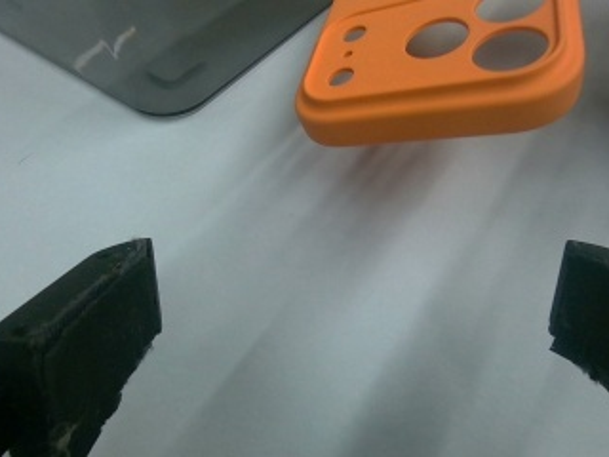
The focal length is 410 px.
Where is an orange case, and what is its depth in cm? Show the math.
Position in the image: (381, 96)
Opposite edges: (305, 72), (581, 72)
Size in the image = 581 − 305 = 276 px
True size ≈ 6.9 cm
Distance from the camera = focal length × true size ÷ size in the image = 410 × 6.9 ÷ 276 = 10.2 cm
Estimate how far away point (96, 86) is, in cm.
19.0
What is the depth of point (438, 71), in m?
0.10
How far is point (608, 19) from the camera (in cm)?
23.4
